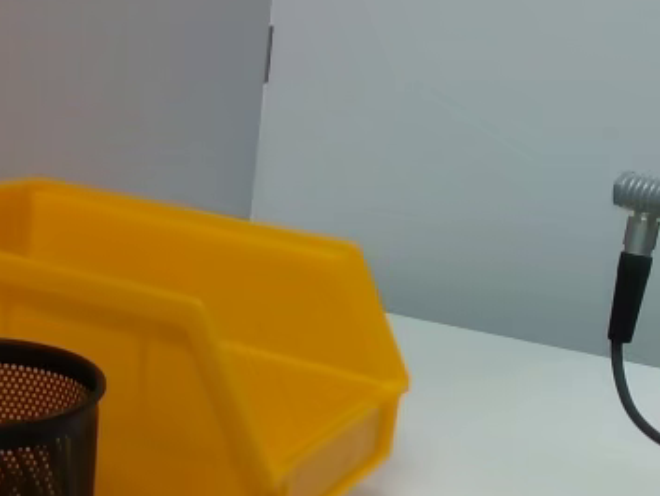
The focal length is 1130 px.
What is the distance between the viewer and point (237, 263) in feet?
1.812

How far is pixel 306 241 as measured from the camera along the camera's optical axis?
0.541m

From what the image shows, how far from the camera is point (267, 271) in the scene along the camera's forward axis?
546 millimetres

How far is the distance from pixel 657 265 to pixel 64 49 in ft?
1.652

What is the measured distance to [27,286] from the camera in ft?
1.454

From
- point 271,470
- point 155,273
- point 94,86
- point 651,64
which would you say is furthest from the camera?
point 651,64

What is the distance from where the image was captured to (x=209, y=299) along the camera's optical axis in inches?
22.07

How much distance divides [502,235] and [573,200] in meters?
0.063

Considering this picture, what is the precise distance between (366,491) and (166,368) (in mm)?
170

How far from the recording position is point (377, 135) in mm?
901

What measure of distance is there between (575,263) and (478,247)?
0.080 m

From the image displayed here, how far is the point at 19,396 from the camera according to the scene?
40.1 cm

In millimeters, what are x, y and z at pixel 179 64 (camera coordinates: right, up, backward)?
(-100, 123, -779)

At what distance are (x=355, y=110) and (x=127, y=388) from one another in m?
0.501

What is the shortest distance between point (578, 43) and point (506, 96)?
0.220 feet

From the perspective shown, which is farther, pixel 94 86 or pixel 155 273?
pixel 94 86

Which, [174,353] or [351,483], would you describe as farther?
[351,483]

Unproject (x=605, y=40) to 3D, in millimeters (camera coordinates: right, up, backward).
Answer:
(209, 159, -862)

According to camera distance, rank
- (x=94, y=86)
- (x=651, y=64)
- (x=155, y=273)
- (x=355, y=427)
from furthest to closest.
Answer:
(x=651, y=64), (x=94, y=86), (x=155, y=273), (x=355, y=427)

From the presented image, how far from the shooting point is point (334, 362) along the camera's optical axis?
0.538m

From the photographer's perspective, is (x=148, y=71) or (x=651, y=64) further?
(x=651, y=64)

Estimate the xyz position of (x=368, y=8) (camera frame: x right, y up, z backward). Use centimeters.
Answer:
(3.0, 18.4, -88.1)

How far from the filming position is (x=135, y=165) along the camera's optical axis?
2.461ft
